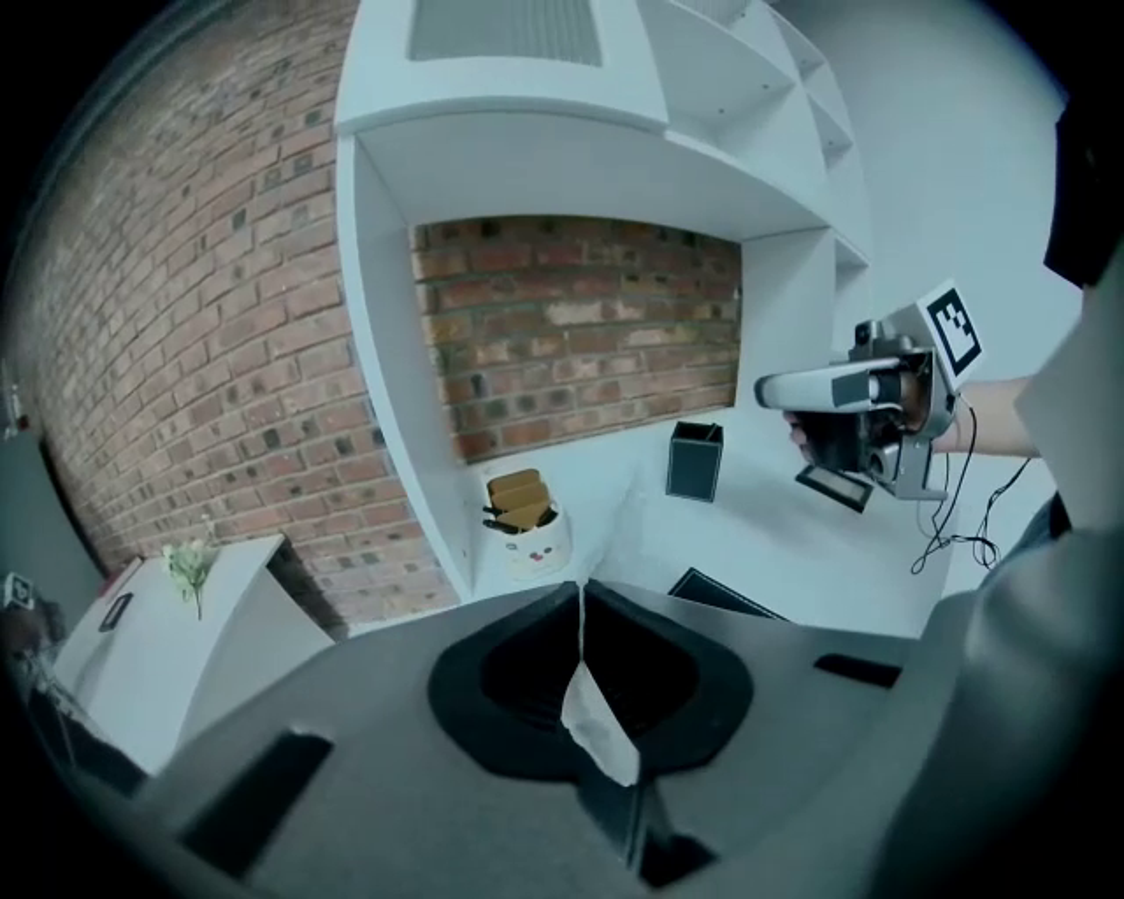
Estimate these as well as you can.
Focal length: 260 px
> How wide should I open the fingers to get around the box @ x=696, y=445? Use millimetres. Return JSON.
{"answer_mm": 82}
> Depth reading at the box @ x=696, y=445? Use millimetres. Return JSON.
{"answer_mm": 403}
